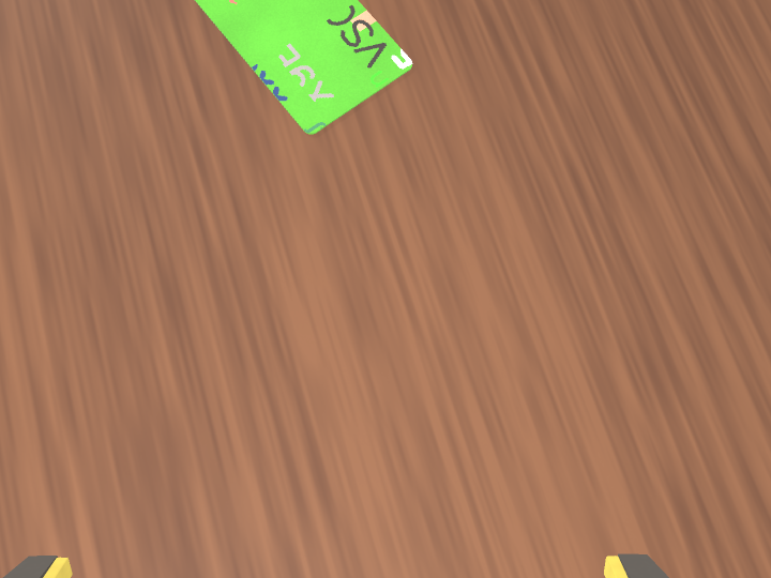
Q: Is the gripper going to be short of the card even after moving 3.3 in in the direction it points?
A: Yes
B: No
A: A
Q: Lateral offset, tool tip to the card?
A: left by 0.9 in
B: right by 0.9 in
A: A
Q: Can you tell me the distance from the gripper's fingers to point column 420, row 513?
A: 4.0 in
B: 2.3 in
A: A
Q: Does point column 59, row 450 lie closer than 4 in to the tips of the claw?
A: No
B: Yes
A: A
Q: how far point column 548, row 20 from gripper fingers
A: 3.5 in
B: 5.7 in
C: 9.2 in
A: C
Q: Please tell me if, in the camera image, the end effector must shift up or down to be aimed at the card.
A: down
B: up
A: B
